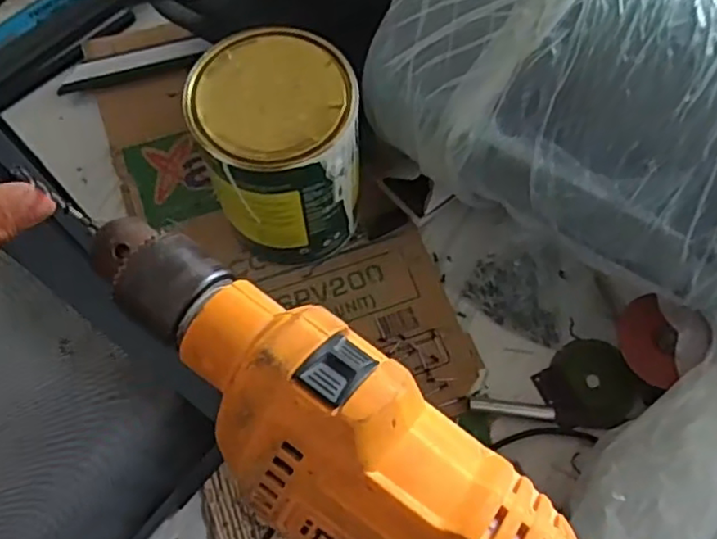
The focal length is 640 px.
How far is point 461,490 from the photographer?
0.224m

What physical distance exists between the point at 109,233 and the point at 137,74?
713 mm

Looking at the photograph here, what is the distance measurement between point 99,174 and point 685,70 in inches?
26.92

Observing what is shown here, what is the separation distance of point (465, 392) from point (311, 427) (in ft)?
1.726

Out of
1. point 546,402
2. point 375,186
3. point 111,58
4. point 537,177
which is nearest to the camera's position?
point 537,177

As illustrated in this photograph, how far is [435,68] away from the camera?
643mm

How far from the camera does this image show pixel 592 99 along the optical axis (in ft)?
1.946

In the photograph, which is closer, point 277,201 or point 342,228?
point 277,201

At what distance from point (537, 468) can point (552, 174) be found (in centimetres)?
31.7

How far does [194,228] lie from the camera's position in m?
0.806

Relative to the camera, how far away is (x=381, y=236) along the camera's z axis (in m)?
0.807

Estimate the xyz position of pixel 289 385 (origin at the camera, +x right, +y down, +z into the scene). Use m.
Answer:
(-0.024, 0.042, 0.228)

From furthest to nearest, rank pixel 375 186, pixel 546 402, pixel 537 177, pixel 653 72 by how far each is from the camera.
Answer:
pixel 375 186 → pixel 546 402 → pixel 537 177 → pixel 653 72

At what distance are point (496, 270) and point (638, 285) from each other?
0.163 m

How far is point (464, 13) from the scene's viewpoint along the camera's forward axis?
24.36 inches

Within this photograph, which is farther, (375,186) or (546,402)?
(375,186)

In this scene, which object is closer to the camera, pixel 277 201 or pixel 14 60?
pixel 277 201

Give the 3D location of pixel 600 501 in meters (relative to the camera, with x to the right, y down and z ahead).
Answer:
(0.231, 0.221, 0.581)

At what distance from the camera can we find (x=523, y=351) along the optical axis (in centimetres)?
74.6

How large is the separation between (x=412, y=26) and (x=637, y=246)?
0.305 meters

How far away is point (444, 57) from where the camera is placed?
2.073ft

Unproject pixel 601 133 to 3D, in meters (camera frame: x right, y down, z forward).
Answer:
(0.224, -0.121, 0.598)

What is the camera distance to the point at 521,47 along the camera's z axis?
23.81 inches
